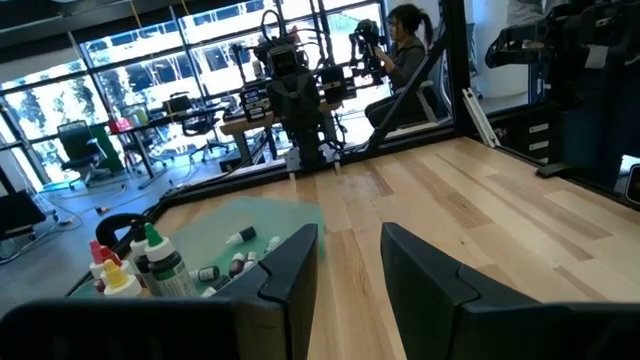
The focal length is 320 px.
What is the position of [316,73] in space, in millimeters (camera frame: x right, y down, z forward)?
(-10, -196, 580)

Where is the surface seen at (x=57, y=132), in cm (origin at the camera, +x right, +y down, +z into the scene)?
(-343.4, -65.6, 415.9)

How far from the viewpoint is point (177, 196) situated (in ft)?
2.54

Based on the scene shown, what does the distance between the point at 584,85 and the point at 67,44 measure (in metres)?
5.15

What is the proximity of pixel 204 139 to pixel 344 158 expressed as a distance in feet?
12.47

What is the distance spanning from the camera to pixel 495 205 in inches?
17.83

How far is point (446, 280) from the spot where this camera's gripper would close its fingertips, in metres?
0.05

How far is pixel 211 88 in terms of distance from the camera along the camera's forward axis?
4208mm

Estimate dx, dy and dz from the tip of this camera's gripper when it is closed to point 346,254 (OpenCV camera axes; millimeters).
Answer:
(22, 75, 317)

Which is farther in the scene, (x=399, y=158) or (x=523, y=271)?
(x=399, y=158)

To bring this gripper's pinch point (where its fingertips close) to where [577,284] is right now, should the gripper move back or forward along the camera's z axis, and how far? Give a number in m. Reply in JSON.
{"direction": "forward", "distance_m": 0.187}

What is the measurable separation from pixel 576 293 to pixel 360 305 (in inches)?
7.74

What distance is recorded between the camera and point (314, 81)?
56.5 cm

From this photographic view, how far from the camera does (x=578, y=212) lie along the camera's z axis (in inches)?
15.55

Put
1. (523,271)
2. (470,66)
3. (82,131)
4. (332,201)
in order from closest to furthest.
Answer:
(523,271)
(332,201)
(470,66)
(82,131)

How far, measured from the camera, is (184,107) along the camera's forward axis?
4.02 m

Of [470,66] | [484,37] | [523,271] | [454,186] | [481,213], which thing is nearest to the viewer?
[523,271]

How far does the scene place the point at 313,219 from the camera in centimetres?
43.3

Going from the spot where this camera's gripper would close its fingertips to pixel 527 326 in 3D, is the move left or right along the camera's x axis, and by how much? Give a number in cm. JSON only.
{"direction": "right", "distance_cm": 1.6}

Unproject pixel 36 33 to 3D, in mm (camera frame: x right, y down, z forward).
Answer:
(-3443, -1803, 3871)

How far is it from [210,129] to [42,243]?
2.02 metres

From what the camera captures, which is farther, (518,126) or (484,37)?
(484,37)

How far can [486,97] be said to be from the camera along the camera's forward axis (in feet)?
13.62

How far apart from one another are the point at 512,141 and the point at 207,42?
4142 millimetres

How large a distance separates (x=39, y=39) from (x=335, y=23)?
3600 mm

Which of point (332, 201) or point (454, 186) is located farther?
point (332, 201)

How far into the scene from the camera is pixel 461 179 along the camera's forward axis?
0.55 m
